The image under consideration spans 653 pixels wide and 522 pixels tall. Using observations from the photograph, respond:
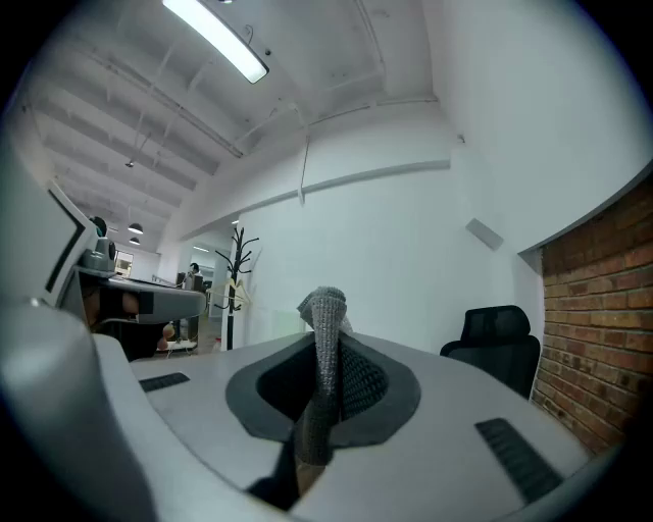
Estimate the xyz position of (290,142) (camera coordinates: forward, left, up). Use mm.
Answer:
(1736, 492, 1529)

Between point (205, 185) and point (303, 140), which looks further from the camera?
point (205, 185)

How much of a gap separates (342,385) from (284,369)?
0.04 metres

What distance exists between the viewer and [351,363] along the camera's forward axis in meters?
0.08

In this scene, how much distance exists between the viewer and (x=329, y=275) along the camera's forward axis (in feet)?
3.67

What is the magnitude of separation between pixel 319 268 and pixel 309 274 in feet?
0.32

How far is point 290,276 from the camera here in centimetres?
126.8

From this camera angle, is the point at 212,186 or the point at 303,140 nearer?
the point at 303,140

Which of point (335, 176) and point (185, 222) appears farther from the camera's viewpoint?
point (185, 222)

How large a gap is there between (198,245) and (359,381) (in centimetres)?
433.4

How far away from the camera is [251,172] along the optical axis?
196.0cm

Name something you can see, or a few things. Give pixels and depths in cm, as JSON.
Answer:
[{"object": "cloth", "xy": [324, 311], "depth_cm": 9.5}]

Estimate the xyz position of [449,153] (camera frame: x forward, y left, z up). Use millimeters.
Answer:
(858, -927, 795)

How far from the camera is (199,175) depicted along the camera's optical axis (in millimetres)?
2790

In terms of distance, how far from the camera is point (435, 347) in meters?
0.72

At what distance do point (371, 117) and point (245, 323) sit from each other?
97.76 inches

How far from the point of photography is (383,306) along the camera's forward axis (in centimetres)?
90.9

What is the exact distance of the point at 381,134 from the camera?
1.15 m
